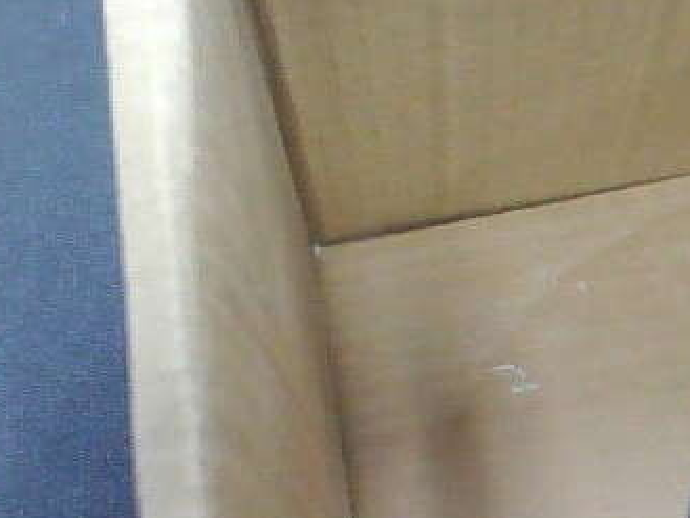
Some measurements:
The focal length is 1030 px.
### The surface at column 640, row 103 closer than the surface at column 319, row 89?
No

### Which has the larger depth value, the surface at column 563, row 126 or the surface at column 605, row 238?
It would be the surface at column 605, row 238.

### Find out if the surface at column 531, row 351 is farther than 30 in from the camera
No

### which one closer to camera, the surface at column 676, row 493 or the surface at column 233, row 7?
The surface at column 233, row 7 is in front.

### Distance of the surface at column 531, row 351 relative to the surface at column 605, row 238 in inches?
Somewhere around 1.8 in.

